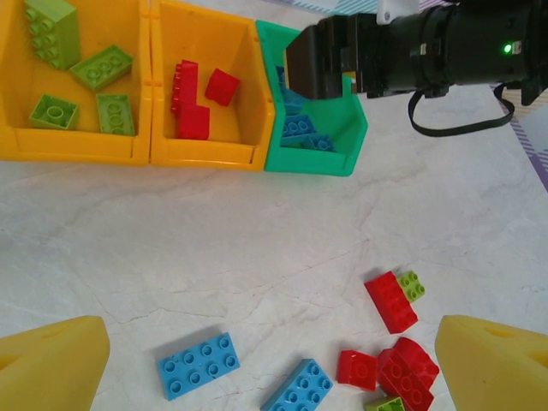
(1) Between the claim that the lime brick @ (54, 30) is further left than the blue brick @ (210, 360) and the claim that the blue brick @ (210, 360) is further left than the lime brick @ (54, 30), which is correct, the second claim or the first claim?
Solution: The first claim.
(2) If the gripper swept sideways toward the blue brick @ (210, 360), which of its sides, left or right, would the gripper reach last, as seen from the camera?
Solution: Left.
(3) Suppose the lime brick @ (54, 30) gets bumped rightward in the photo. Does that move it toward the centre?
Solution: Yes.
